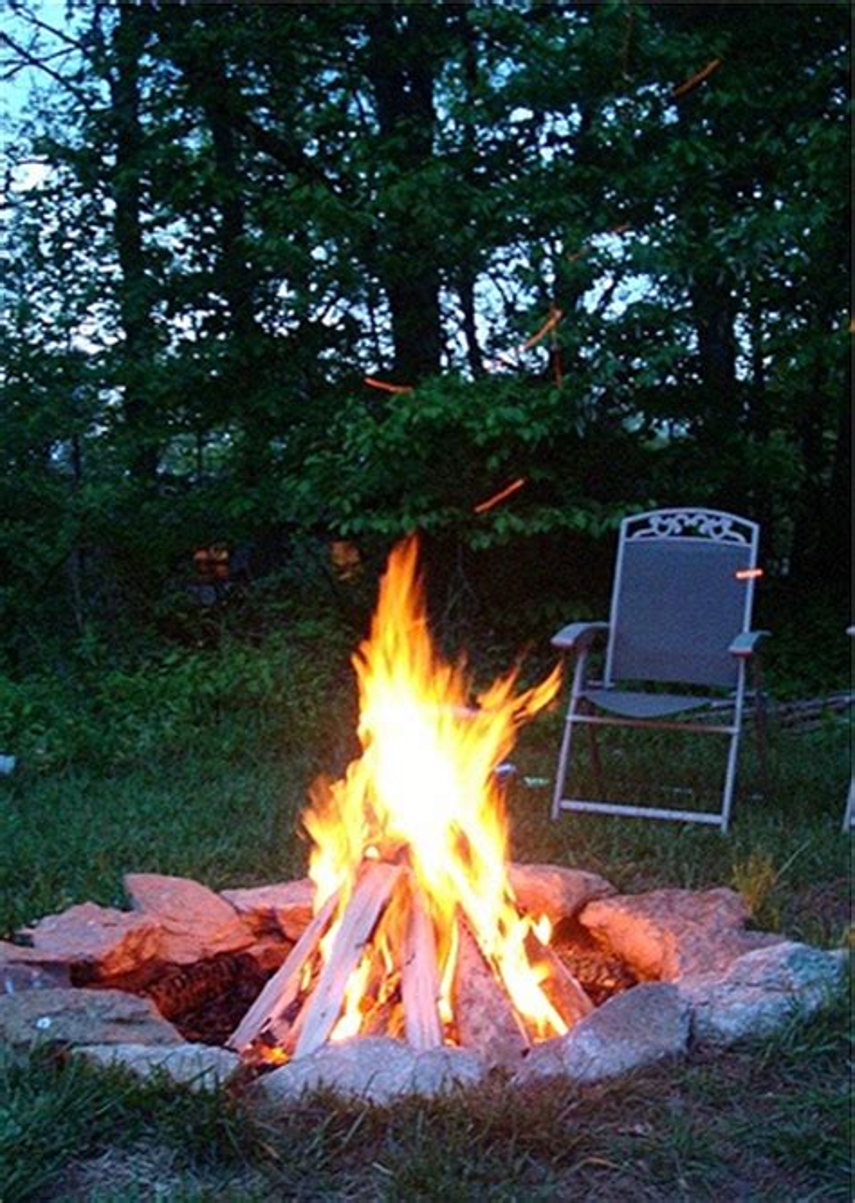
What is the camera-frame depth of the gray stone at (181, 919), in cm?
319.5
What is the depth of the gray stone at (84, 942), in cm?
301.6
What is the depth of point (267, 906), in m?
3.289
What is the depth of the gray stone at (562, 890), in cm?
332.4
